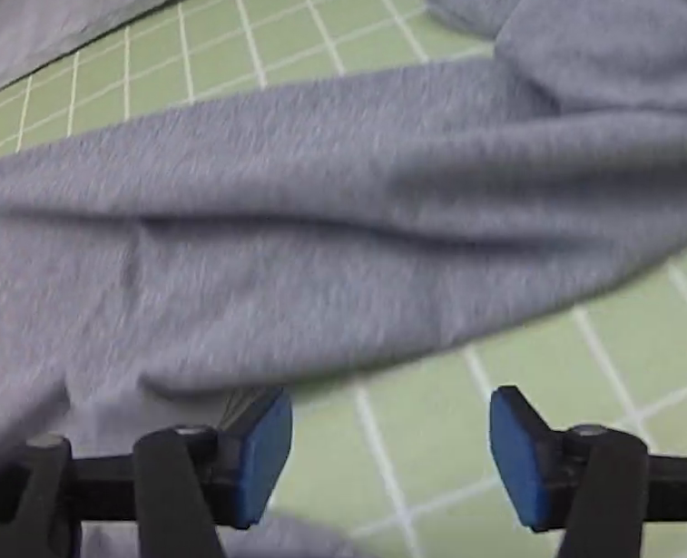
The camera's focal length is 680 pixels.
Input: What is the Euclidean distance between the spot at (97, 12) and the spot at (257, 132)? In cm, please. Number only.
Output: 20.9
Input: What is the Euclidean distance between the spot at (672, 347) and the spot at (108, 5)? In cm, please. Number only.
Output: 38.8
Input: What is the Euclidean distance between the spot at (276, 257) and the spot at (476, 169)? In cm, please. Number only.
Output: 7.9
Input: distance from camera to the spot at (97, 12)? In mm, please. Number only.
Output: 403
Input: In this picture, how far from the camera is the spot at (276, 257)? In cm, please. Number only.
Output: 24.5
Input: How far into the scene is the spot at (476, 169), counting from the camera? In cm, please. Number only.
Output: 21.8
